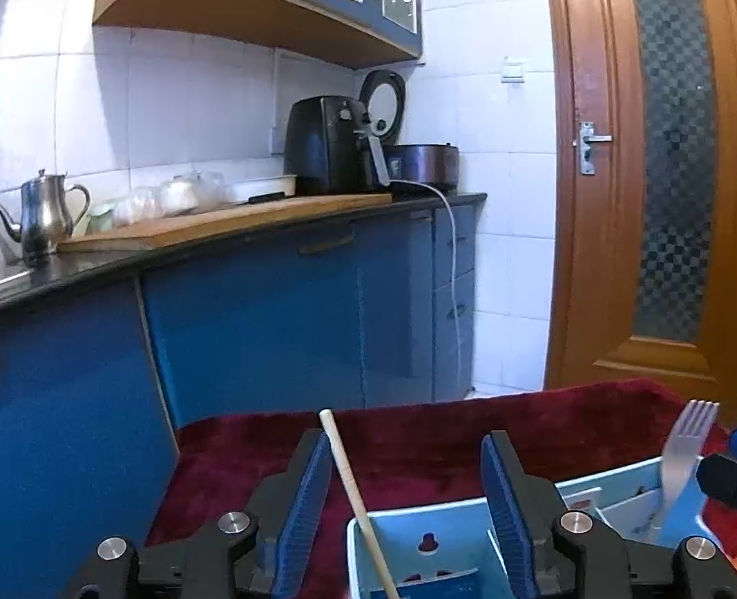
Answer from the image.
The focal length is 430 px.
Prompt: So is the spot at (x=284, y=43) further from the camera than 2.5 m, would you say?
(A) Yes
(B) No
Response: B

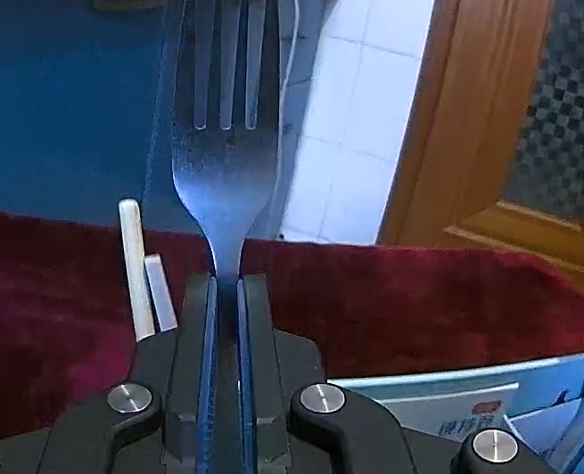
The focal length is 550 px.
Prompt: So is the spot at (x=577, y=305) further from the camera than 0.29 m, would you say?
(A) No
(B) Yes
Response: B

